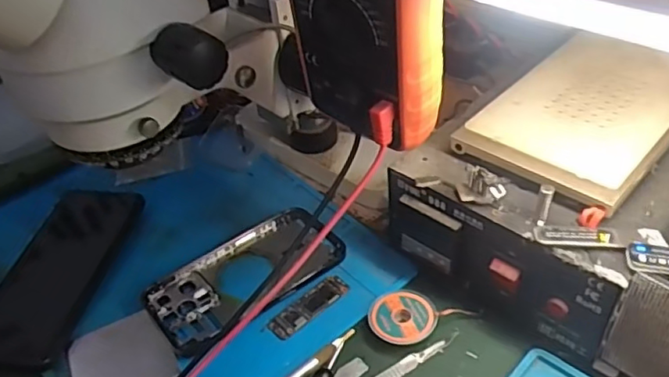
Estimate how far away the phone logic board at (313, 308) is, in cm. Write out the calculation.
Edges: (273, 334), (342, 280)
True size ≈ 6.3 cm
Size in the image = √((342 - 273)² + (334 - 280)²) = 88 px
Focal length ≈ 590 px
Distance from the camera = focal length · true size / size in the image = 590 · 6.3 / 88 = 42.2 cm
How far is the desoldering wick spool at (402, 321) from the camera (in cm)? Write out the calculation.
Edges: (367, 317), (438, 317)
True size ≈ 4.9 cm
Size in the image = 438 - 367 = 71 px
Distance from the camera = focal length · true size / size in the image = 590 · 4.9 / 71 = 40.7 cm
